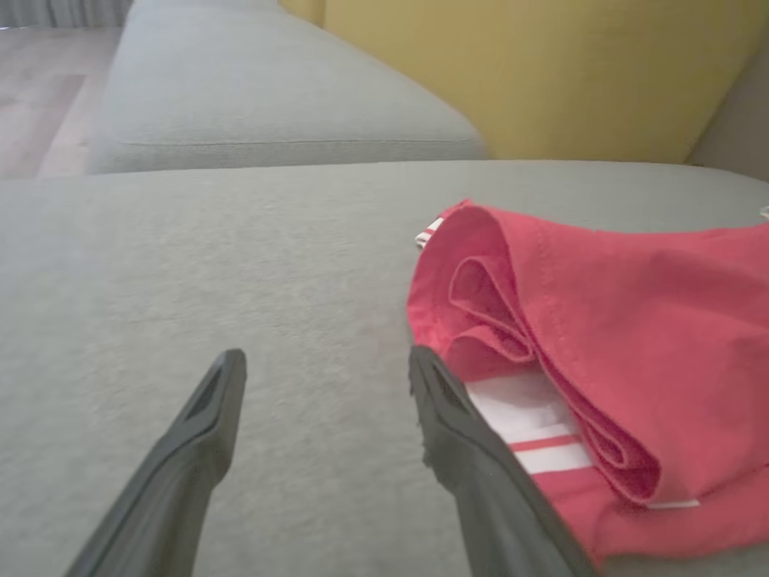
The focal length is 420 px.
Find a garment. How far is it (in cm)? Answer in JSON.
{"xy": [671, 340], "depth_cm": 15.3}
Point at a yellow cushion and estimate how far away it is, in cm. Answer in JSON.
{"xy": [545, 76], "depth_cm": 54.7}
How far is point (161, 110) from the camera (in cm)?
50.0
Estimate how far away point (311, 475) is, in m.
0.142
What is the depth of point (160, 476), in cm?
6.9
